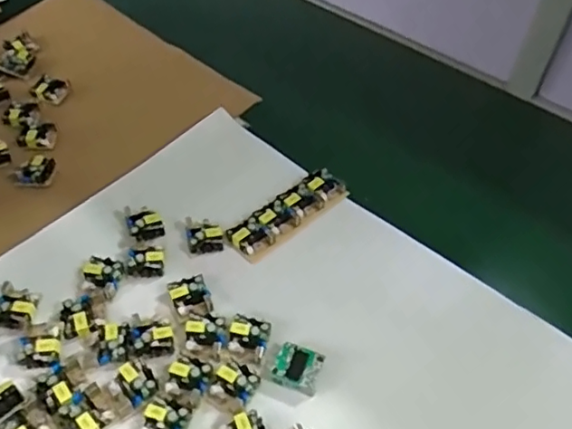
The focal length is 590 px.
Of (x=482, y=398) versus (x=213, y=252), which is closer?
(x=482, y=398)

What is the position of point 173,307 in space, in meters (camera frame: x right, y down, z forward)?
(-0.101, 0.084, 0.531)

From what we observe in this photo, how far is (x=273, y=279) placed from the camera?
55.6 centimetres

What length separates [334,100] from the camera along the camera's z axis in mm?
764

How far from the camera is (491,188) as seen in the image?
784 millimetres

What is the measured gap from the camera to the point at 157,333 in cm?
49.6

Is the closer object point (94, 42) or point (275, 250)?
point (275, 250)

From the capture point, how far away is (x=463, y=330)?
53.1 centimetres

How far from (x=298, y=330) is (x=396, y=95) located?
35.0 cm

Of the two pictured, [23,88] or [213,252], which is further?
[23,88]

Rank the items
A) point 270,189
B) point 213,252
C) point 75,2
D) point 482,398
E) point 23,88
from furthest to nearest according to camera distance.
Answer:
point 75,2
point 23,88
point 270,189
point 213,252
point 482,398

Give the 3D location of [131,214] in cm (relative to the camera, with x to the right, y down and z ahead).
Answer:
(-15.3, 0.0, 58.5)

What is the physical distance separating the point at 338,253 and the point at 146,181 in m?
0.211

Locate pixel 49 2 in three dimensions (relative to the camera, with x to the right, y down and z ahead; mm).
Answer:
(-325, -291, 809)

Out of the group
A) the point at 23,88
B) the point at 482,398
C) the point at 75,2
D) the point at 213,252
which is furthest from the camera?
the point at 75,2

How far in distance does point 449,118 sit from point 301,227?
0.283 m

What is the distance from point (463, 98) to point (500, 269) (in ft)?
0.781

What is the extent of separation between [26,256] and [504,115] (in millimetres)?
585

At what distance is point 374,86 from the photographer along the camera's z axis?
2.418 ft

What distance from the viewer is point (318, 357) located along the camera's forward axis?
0.488 m

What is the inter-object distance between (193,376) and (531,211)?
1.728 ft

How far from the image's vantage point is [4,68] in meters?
0.736

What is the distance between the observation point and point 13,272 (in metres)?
0.536
